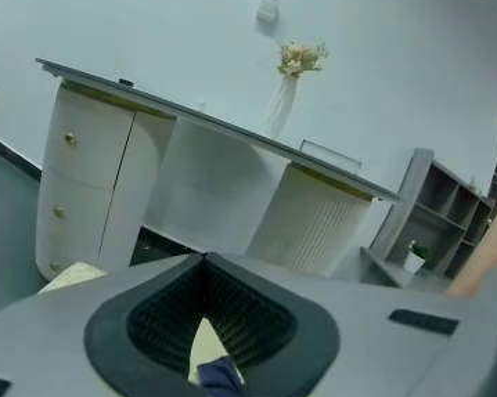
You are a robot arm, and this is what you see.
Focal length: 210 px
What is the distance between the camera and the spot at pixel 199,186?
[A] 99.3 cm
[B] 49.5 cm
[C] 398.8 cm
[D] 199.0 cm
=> A
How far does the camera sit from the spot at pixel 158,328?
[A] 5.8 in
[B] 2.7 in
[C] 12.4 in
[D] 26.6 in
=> B
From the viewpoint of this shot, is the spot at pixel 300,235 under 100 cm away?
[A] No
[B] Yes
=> B
